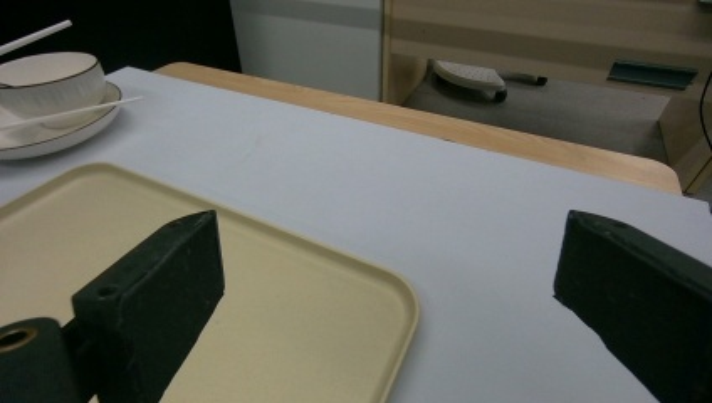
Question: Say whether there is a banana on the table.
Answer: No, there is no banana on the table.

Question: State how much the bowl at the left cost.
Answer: I can't tell the bowl's price from the photo.

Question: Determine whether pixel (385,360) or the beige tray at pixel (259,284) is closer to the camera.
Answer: In this photo, of pixel (385,360) and the beige tray at pixel (259,284), the one closer to the camera is pixel (385,360).

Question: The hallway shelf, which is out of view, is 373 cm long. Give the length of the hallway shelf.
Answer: 373 cm

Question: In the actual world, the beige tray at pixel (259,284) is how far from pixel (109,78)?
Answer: As the crow flies, the beige tray at pixel (259,284) to pixel (109,78) is 51.3cm.

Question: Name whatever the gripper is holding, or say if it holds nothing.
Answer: Nothing

